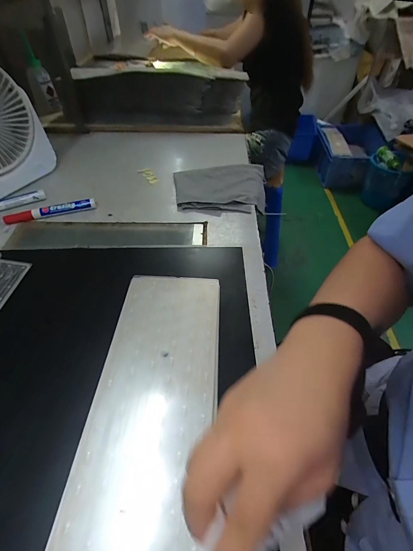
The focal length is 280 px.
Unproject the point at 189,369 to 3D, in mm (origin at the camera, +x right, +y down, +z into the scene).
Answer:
(-17, 95, 287)

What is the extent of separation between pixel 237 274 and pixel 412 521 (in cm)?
30.2

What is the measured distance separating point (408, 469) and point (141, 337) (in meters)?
0.293

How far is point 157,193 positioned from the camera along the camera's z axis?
0.516m

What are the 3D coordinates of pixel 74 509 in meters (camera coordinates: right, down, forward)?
(-0.099, 0.176, 0.214)

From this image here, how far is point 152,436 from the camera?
0.810ft

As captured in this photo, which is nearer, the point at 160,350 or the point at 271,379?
the point at 271,379

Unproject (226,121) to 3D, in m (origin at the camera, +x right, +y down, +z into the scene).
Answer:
(0.053, -0.404, 0.746)

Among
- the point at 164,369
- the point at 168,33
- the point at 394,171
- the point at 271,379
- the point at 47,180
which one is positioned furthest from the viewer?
the point at 394,171

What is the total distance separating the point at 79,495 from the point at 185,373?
0.124m

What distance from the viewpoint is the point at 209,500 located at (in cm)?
15.8

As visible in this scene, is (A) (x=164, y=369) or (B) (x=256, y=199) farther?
(B) (x=256, y=199)

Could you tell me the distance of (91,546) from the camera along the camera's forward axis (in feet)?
0.660

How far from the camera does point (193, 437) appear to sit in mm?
244

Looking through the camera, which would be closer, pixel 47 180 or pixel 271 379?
pixel 271 379

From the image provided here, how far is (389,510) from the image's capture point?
31.5cm

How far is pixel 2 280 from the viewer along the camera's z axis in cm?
35.4

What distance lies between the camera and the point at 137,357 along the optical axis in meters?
0.299

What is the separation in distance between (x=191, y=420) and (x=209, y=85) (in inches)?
29.16

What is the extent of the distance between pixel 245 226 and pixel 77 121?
1.757 ft

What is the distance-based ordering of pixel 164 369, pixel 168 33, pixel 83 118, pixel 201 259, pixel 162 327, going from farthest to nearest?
1. pixel 168 33
2. pixel 83 118
3. pixel 201 259
4. pixel 162 327
5. pixel 164 369

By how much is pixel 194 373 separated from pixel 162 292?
114mm

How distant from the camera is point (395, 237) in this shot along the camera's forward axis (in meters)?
0.288
